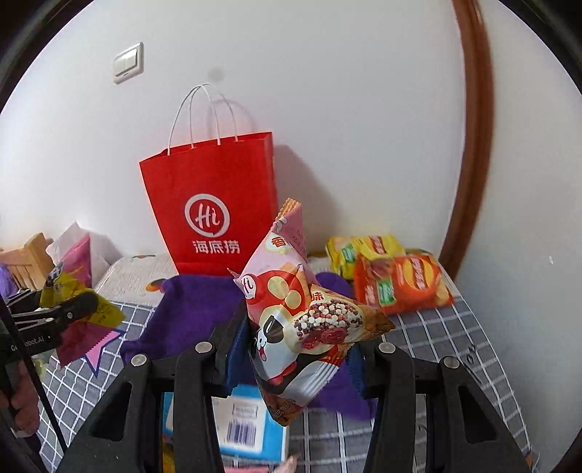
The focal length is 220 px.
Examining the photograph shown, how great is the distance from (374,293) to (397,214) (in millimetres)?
248

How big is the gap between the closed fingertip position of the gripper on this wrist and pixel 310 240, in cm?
40.7

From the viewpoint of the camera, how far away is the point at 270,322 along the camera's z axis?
0.083 m

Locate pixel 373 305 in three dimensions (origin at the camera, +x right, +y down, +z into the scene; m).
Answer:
(0.126, 0.095, 0.340)

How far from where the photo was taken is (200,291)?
0.397 metres

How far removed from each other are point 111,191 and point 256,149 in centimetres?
45.2

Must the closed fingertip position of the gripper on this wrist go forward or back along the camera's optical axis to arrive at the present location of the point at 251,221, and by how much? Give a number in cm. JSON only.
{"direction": "forward", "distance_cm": 23.7}

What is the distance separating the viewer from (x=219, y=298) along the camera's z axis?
393 mm

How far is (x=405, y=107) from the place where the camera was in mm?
362

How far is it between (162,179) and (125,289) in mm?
305

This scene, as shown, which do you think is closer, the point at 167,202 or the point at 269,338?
the point at 269,338

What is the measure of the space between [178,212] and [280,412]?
362mm

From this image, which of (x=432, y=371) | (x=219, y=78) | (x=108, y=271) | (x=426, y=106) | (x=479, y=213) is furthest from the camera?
(x=108, y=271)

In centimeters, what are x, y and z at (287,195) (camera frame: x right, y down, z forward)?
(-1.7, -11.2, 47.2)

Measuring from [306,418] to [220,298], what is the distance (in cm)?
25.8

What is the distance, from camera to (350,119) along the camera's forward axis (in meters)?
0.384

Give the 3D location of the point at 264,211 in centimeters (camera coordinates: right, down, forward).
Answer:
(-5.0, -5.8, 35.9)

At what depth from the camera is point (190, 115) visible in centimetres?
36.0

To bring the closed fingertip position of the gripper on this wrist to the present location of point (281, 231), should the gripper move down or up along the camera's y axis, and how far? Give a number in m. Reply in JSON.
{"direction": "up", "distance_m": 0.044}

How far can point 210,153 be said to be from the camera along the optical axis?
0.977 ft

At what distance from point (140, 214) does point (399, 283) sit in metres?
0.611

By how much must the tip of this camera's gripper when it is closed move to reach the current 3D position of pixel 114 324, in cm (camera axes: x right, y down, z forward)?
(-18.8, 4.3, 3.4)

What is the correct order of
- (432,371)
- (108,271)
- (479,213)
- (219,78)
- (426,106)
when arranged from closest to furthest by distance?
(432,371), (219,78), (426,106), (479,213), (108,271)

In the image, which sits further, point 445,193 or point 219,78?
point 445,193

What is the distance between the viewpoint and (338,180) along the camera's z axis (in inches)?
17.95

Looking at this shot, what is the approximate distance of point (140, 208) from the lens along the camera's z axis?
46.5 centimetres

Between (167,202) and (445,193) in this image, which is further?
(445,193)
